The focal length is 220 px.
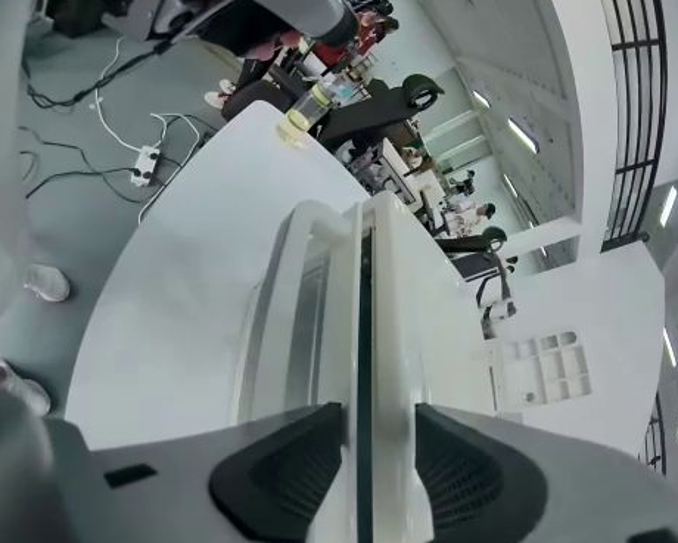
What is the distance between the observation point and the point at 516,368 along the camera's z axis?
2.332 meters

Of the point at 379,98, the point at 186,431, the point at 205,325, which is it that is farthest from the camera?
the point at 379,98

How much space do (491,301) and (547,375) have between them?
1355 millimetres

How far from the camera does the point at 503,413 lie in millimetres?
2143

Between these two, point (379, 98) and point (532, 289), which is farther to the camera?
point (532, 289)

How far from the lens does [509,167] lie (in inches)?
190.20

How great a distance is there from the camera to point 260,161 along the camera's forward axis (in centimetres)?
45.3

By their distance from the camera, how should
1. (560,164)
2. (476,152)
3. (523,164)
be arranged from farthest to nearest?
(476,152)
(523,164)
(560,164)

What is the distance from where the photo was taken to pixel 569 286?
7.505 ft

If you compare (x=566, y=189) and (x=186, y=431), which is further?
(x=566, y=189)

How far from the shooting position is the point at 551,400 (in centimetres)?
177.8

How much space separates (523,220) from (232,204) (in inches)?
276.93

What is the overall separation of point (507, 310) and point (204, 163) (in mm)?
3624

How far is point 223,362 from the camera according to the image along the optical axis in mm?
276

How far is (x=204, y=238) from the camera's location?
320mm

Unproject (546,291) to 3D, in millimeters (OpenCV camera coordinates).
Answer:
(3205, 238, 2548)

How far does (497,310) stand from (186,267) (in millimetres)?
3482

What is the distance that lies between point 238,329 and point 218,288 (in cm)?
6.6

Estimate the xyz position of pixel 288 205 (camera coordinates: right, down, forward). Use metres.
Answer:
(-0.110, -0.140, 0.472)

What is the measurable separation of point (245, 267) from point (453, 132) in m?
7.510

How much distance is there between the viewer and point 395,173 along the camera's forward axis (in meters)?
2.130

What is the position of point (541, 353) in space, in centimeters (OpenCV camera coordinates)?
(278.2, 109.5, 215.7)

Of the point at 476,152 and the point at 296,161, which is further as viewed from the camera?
the point at 476,152
